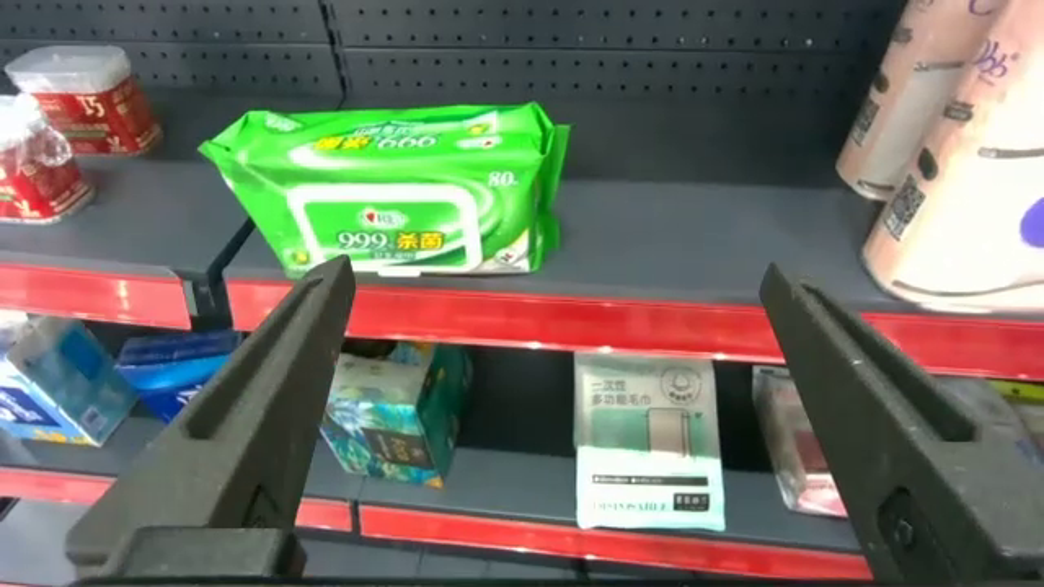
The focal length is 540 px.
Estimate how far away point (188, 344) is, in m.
0.662
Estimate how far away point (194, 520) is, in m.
0.068
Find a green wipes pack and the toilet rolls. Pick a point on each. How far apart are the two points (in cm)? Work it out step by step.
Green wipes pack: pixel (400, 193), depth ≈ 31.0 cm
Toilet rolls: pixel (956, 163), depth ≈ 28.8 cm
Difference across the image ≈ 30.3 cm
Depth difference = 31.0 − 28.8 = 2.2 cm
Straight-line distance = √(difference across the image² + depth difference²) = √(30.3² + 2.2²) = 30.4 cm
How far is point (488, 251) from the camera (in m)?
0.348
